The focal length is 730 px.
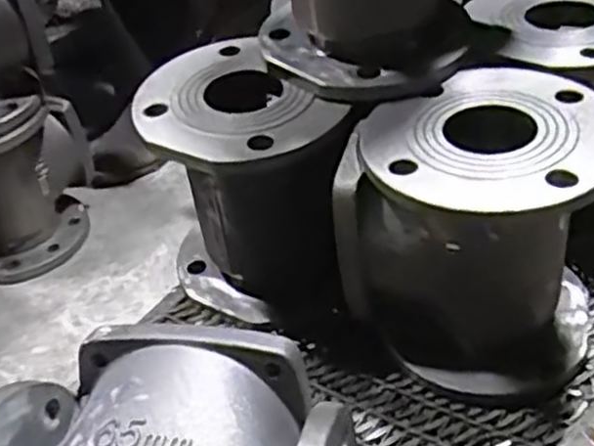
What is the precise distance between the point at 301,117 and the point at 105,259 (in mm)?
590

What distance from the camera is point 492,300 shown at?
542 millimetres

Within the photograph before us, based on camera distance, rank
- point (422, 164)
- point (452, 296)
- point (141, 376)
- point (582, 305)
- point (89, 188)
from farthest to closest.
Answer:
point (89, 188), point (582, 305), point (452, 296), point (422, 164), point (141, 376)

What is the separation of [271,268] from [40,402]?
263 mm

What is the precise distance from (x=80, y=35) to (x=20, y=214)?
1.308 ft

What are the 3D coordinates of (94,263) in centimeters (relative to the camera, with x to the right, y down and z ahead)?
(-29.3, 5.9, 106.2)

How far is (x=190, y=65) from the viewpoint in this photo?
63.6 centimetres

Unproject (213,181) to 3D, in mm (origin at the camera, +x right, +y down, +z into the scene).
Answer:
(-68, -34, 600)

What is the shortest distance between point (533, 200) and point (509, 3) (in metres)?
0.266

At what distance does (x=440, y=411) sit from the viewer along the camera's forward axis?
57.7 cm

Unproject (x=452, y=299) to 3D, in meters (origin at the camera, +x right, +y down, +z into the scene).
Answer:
(0.118, 0.058, 0.551)

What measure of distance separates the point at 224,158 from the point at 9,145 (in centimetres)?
51.8

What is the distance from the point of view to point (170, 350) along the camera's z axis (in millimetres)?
457

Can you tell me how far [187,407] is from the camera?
42.3 cm

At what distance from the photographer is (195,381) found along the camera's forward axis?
437 millimetres

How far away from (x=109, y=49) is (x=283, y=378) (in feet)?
3.455

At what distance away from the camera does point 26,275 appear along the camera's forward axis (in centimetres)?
105.3

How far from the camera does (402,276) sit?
55.3 centimetres

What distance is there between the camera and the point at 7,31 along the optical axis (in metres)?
0.909

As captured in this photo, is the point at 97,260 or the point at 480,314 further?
the point at 97,260

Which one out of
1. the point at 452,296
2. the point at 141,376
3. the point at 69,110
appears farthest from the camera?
the point at 69,110

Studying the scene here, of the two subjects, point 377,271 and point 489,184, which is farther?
point 377,271

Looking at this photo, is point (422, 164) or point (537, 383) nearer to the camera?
point (422, 164)
